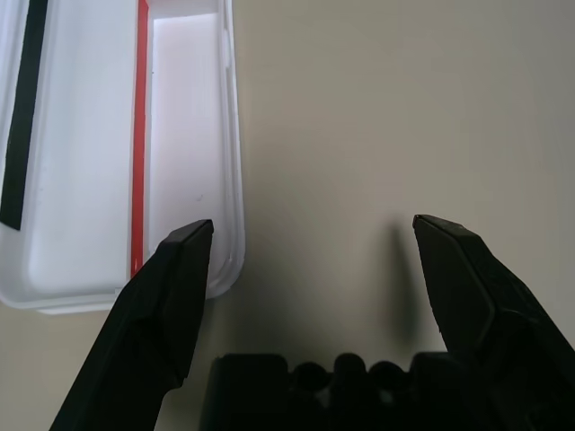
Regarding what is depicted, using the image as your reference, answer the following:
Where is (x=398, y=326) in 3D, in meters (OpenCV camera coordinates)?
(0.038, 0.038, 0.122)

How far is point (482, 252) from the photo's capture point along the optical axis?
0.090m

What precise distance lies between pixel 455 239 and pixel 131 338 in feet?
0.271

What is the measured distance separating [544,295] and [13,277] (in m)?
0.193

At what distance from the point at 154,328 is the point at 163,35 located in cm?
14.0

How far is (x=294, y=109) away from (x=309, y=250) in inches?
2.30

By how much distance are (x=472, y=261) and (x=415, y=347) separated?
1.86 inches

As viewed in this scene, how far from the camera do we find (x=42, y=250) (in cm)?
13.5

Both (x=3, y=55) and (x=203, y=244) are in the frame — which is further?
(x=3, y=55)

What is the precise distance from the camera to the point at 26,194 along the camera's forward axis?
5.52 inches

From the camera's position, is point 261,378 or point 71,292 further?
point 71,292

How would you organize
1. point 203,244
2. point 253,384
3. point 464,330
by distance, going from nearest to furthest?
point 253,384, point 464,330, point 203,244

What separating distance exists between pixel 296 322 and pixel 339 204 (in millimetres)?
46

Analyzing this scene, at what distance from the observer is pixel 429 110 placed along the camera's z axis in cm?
14.5

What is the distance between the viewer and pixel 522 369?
0.237 feet

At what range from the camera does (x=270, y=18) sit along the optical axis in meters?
0.160

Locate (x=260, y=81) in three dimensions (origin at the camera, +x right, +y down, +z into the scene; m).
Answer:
(-0.012, -0.058, 0.150)

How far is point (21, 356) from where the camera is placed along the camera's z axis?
12.0cm

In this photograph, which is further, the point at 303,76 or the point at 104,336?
the point at 303,76

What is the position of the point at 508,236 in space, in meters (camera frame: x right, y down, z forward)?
(0.083, 0.007, 0.133)

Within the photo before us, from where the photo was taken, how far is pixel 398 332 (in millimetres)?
121

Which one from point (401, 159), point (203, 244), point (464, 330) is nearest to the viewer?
point (464, 330)

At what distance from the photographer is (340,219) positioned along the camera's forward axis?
0.432ft
